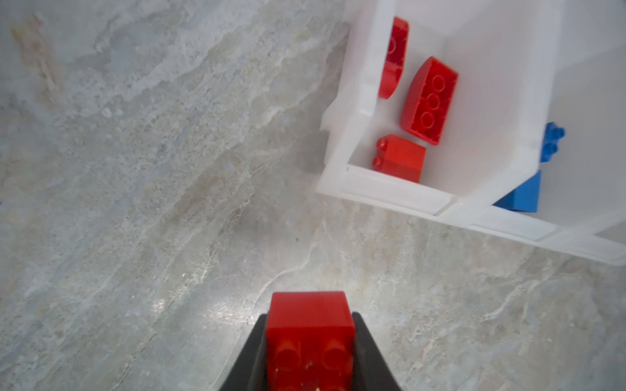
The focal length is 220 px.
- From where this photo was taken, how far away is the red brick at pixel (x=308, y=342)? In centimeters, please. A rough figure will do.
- 7 centimeters
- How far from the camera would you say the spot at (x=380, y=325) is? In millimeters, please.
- 209 millimeters
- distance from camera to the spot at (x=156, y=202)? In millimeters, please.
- 162 millimeters
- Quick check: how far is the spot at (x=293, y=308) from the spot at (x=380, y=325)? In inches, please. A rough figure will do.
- 7 inches
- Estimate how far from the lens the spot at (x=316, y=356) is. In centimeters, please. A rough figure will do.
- 7 centimeters
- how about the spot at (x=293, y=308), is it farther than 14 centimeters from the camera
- nope
